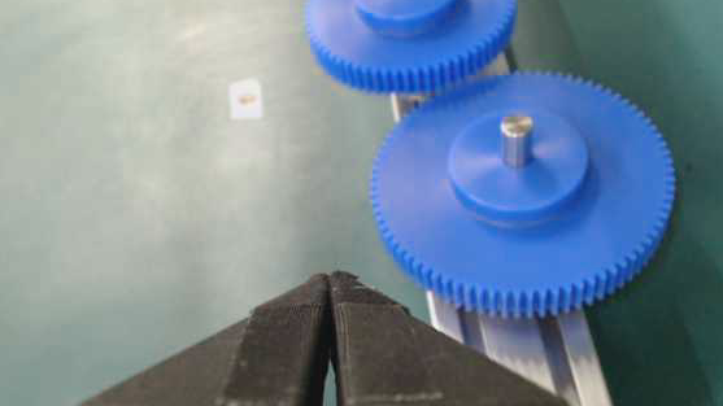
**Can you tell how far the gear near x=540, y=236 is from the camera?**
32.0cm

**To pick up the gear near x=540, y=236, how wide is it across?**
11.8cm

